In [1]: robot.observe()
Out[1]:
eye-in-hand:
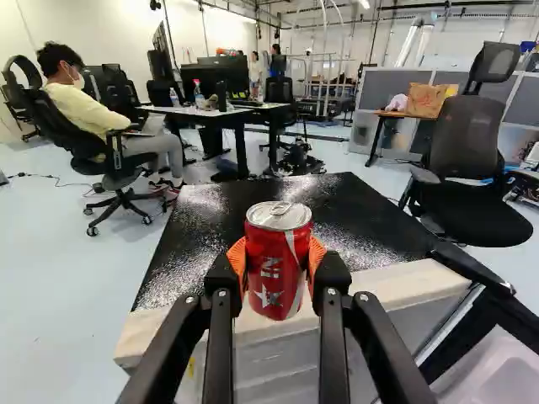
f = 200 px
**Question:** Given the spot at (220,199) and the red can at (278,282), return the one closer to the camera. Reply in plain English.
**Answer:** In the depth comparison of the spot at (220,199) and the red can at (278,282), the closer one is the red can at (278,282).

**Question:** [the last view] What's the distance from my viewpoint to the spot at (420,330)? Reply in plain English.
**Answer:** The picture puts the spot at (420,330) at a depth of 0.316m.

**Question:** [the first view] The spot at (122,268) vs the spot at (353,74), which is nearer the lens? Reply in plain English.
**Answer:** The spot at (122,268) and the spot at (353,74) differ in depth, and the closer of them is the spot at (122,268).

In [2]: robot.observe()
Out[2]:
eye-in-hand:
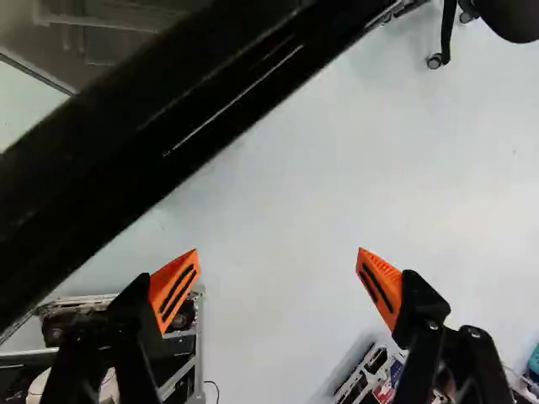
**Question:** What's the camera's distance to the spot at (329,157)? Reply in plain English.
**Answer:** Judging by eye, the spot at (329,157) is 0.966m from the camera.

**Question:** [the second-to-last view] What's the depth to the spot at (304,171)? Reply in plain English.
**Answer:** The spot at (304,171) sits 2.395m from the camera.

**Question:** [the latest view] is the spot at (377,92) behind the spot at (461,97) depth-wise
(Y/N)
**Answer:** N

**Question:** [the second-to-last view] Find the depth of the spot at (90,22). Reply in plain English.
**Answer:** The depth at the spot at (90,22) is 4.212m.

